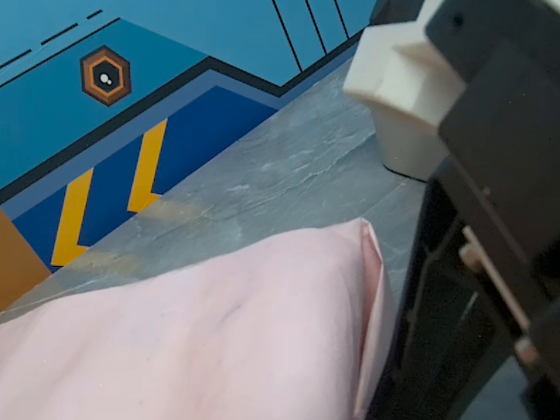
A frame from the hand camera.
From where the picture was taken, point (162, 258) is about 39.8 cm away.
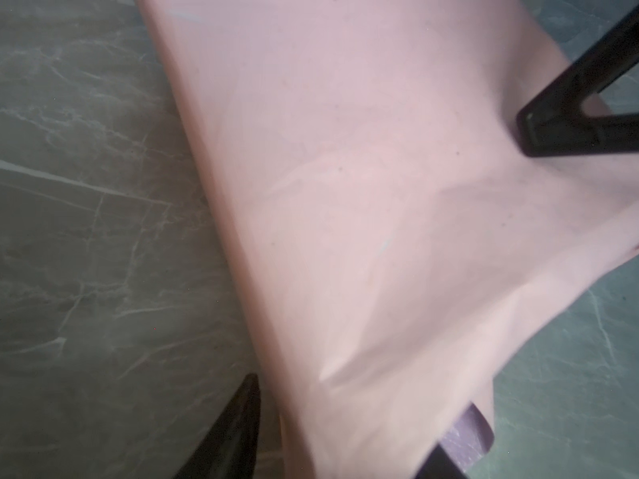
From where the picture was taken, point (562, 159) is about 8.9 cm away.
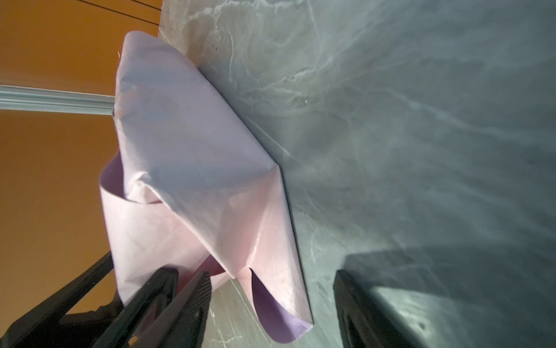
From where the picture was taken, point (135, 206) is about 8.2 cm away.
